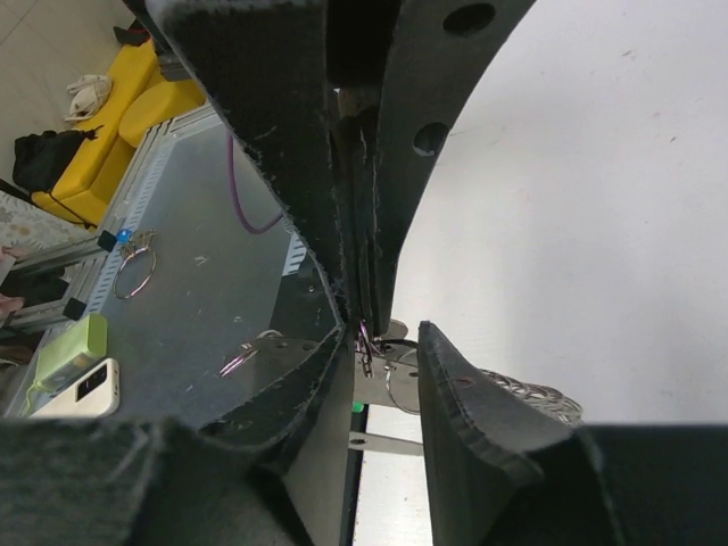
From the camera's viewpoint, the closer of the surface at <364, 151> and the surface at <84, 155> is the surface at <364, 151>.
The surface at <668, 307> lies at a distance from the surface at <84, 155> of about 250 centimetres.
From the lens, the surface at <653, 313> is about 35 centimetres away.
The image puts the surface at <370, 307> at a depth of 15 centimetres.
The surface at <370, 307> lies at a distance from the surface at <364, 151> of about 5 centimetres.
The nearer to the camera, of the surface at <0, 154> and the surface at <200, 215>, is the surface at <200, 215>.
